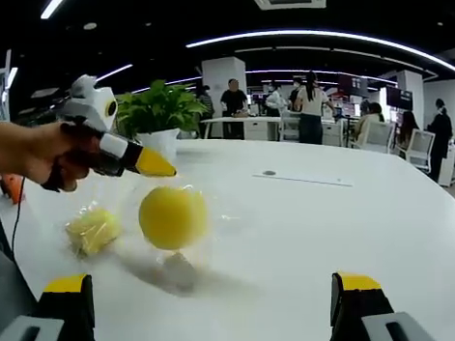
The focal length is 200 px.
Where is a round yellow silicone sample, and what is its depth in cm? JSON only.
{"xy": [172, 217], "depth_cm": 22.2}
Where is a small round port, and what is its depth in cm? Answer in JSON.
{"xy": [269, 173], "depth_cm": 59.6}
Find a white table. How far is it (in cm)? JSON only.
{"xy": [355, 220], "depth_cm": 30.9}
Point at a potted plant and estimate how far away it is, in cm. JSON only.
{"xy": [157, 114], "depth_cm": 68.7}
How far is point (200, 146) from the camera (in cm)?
110.1
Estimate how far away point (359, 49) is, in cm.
315.6
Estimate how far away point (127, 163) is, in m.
0.224
